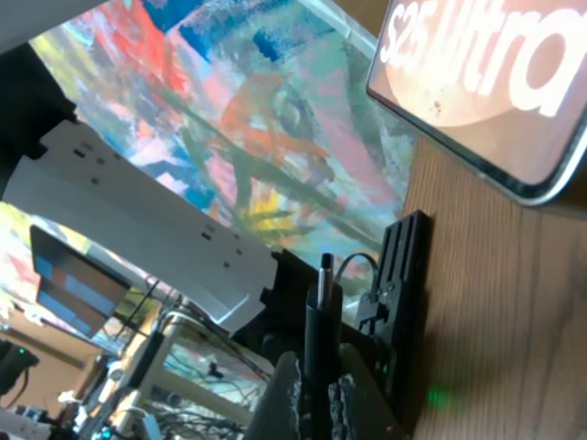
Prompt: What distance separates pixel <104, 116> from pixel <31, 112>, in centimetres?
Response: 102.2 cm

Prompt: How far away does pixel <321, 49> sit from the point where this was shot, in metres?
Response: 0.850 m

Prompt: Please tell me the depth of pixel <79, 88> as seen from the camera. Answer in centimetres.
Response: 116.8 cm

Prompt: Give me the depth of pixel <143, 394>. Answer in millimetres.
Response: 1387 mm

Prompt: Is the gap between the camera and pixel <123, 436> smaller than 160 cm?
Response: yes

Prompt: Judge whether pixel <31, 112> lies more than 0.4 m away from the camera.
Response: no

